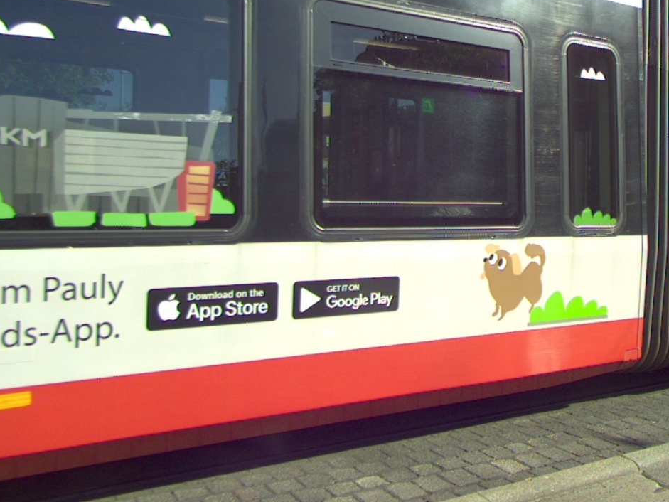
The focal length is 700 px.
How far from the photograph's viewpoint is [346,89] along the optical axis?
366cm

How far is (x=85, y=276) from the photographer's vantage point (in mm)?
3185

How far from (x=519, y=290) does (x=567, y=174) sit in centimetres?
78

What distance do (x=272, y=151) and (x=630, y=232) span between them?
8.61ft

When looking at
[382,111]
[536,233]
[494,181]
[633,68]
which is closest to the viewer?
[536,233]

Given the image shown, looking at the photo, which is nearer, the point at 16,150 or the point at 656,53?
the point at 16,150

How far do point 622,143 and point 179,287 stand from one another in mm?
3209

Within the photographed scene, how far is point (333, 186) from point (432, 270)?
30.4 inches

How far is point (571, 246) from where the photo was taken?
14.5 feet

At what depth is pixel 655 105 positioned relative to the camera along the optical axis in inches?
190

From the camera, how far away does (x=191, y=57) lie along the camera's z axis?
5.69 meters

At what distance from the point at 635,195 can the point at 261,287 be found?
2.81 m

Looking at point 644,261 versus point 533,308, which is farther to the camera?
point 644,261

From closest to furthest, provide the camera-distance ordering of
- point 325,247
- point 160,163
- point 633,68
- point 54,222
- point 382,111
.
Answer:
point 54,222
point 160,163
point 325,247
point 633,68
point 382,111

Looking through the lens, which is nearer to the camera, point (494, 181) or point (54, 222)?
point (54, 222)

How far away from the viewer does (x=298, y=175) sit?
3.66 metres

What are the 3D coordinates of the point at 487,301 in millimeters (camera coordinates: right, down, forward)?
(923, 294, 4158)

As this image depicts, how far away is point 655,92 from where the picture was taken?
483 cm

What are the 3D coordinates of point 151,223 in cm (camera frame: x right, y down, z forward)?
(-81, -12, 327)

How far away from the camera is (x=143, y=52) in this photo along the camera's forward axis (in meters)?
5.57

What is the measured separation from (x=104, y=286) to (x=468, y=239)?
1.96 meters

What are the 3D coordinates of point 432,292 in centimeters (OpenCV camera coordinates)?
(56, 23, 398)

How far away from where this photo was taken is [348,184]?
144 inches
